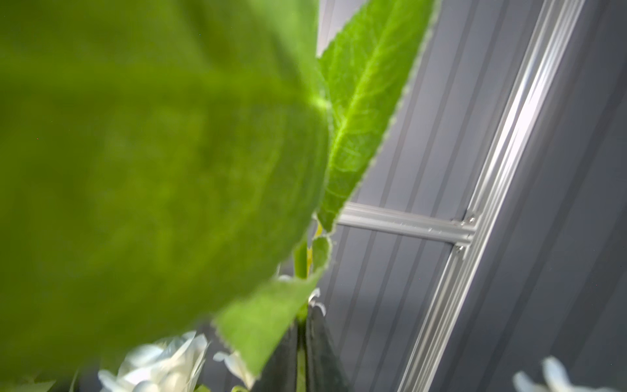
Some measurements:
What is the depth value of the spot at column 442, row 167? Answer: 38.4 cm
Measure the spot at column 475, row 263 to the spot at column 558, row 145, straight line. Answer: 21.8 cm
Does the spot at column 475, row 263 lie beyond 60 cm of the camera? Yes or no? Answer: no
